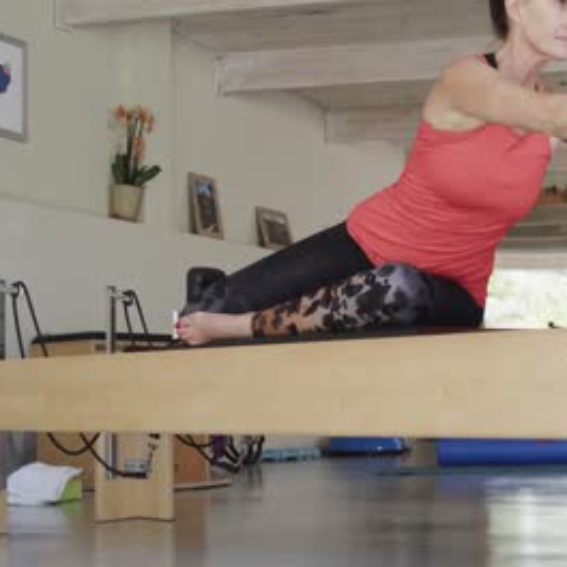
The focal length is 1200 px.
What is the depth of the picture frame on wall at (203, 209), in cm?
734.0
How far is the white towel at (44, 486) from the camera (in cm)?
436.3
